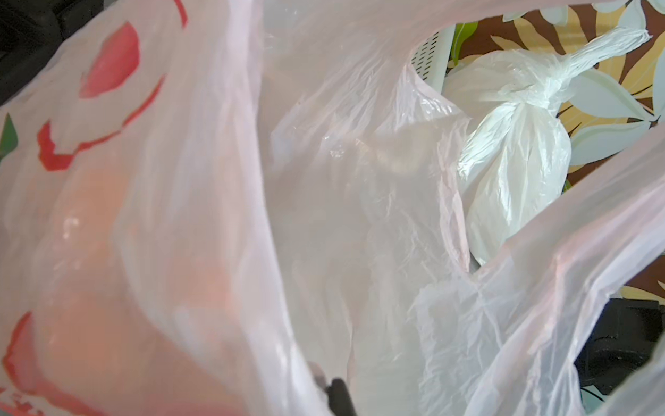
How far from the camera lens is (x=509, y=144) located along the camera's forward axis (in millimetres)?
425

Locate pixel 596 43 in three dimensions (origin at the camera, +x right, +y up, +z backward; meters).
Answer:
(0.334, 0.196, -0.457)

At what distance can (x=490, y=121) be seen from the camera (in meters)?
0.39

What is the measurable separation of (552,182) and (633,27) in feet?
0.90

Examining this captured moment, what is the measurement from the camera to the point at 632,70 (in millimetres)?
533

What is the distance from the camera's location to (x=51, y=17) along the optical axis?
0.24m

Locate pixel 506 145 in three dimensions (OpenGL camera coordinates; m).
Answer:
(0.205, 0.070, -0.427)

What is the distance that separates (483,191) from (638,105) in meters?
0.32

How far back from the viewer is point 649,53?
51.2 cm

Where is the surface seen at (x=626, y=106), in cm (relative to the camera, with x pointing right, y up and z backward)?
(45.3, 14.8, -56.0)

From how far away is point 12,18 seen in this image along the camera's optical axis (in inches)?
9.32

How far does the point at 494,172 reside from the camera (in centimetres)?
43.5

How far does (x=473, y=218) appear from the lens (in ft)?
1.53

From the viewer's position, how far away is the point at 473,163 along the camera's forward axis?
1.204ft
